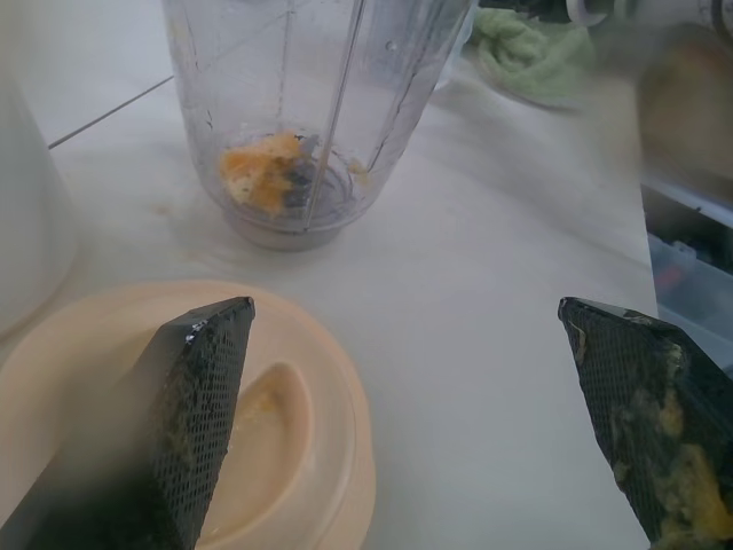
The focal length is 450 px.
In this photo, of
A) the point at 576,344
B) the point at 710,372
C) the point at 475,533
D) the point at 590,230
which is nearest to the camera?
the point at 710,372

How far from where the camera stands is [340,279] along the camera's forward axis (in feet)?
0.781

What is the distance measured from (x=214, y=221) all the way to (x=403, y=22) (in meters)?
0.146

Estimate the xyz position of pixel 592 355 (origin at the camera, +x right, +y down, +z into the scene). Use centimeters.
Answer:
(4.4, 1.5, 8.6)

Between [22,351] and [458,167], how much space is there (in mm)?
289

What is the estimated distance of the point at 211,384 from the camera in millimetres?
75

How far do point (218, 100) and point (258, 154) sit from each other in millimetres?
26

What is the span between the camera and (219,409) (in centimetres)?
7.8

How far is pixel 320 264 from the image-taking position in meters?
0.241

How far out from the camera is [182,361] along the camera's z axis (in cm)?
6.4

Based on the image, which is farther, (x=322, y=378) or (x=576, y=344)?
(x=322, y=378)

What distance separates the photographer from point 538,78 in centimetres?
45.6

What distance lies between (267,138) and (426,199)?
0.146 m

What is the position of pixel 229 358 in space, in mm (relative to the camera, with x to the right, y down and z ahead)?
(-25, 15, 85)

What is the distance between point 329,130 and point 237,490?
5.30 inches

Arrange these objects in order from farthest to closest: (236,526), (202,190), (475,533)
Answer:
(202,190) > (475,533) > (236,526)

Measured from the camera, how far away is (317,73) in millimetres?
154

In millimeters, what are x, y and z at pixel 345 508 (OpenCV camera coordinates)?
(-6, 75, 146)

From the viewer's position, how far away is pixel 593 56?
46.5 cm

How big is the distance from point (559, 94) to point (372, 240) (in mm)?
327

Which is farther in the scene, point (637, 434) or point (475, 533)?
point (475, 533)

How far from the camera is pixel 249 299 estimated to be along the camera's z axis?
10.0 cm

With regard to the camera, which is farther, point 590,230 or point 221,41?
point 590,230
